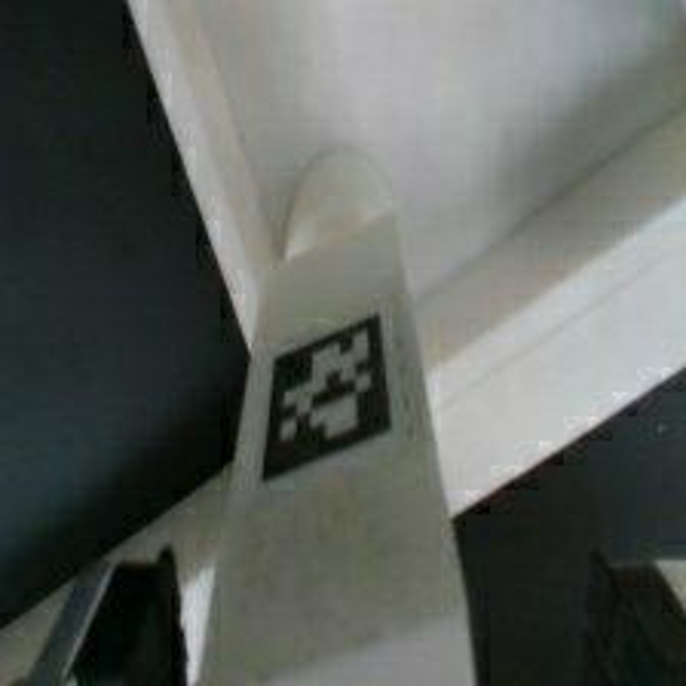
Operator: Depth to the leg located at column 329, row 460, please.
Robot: Roughly 7.0 cm.
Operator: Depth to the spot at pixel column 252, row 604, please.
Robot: Roughly 6.0 cm.
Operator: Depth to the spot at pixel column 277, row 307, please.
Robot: Roughly 9.7 cm.
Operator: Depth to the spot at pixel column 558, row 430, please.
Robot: Roughly 13.0 cm.
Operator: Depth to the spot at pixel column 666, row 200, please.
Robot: Roughly 11.8 cm.
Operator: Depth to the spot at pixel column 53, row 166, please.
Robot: Roughly 13.8 cm.
